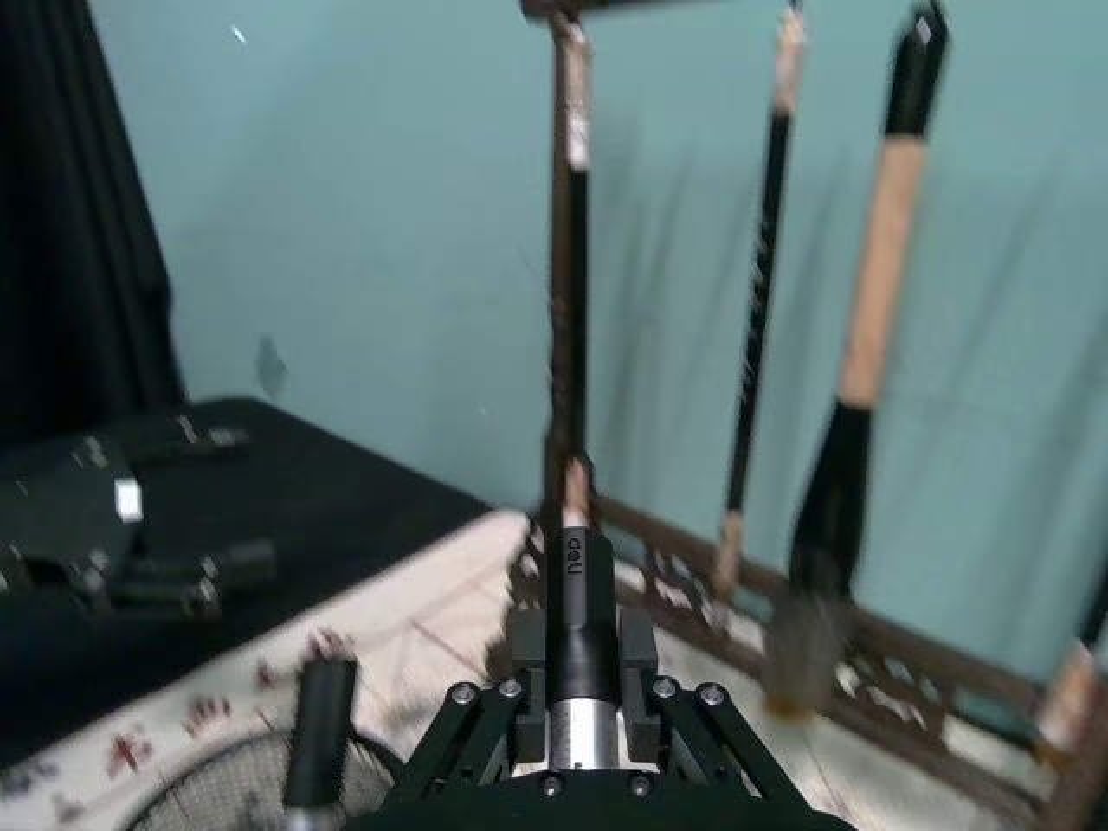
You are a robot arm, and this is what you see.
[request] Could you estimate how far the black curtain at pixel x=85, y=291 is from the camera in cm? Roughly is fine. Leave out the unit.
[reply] 82
